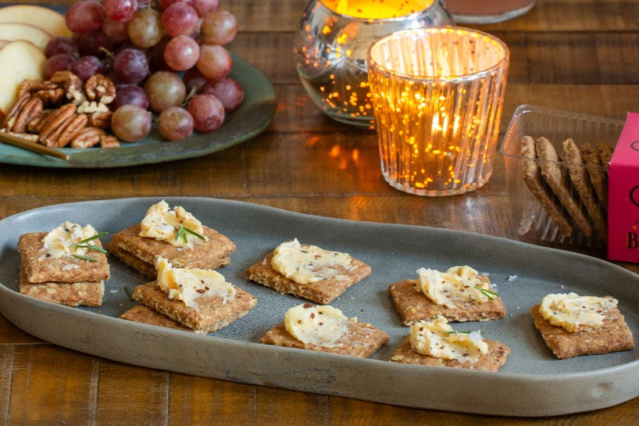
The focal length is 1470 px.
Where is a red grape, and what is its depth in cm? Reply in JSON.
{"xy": [226, 91], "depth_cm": 76.5}
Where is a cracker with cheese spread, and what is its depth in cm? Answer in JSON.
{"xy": [171, 241], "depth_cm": 64.7}
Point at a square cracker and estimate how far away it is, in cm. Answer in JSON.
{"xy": [348, 342], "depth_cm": 58.6}
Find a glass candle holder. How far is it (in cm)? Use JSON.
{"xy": [437, 108], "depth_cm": 68.3}
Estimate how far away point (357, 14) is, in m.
0.755
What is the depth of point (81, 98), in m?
0.751
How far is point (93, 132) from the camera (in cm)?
74.2
